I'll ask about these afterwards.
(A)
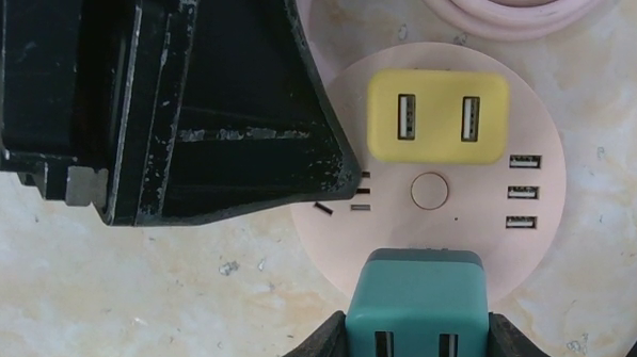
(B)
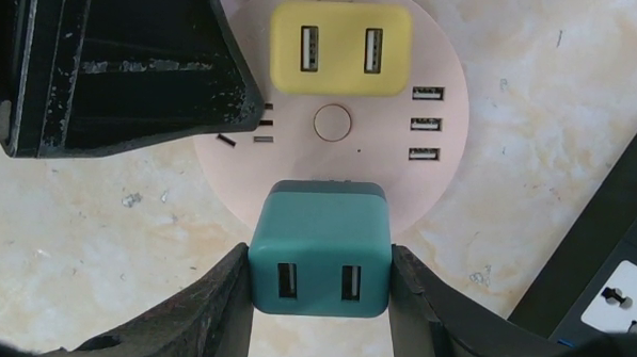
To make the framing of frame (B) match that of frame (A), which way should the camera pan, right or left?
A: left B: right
A
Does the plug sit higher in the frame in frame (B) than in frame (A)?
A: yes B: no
A
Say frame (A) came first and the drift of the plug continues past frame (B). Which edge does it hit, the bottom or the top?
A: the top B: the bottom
A
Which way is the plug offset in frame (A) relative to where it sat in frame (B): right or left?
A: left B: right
B
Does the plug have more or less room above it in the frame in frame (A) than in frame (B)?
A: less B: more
B
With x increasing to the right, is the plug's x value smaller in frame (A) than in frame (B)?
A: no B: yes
A
